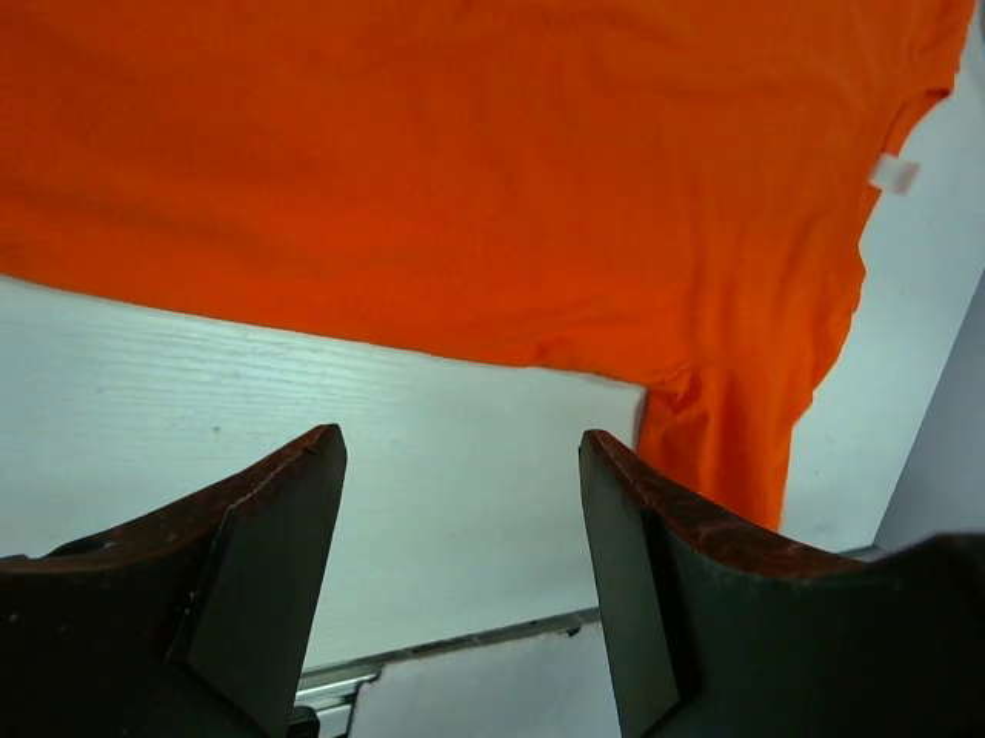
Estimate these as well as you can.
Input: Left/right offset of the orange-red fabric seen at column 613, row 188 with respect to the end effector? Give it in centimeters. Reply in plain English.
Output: About 7.8 cm right.
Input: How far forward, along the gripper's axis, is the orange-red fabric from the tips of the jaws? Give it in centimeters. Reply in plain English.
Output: 21.5 cm or so.
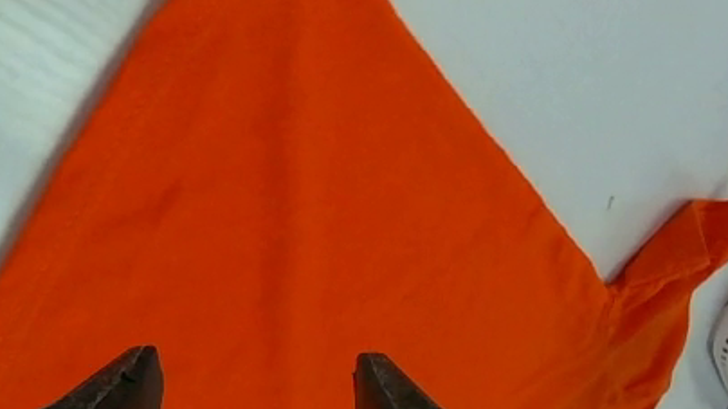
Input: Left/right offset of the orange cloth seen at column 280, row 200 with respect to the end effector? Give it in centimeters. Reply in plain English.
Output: About 0.5 cm right.
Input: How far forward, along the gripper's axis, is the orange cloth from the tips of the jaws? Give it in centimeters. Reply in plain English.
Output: 10.9 cm or so.
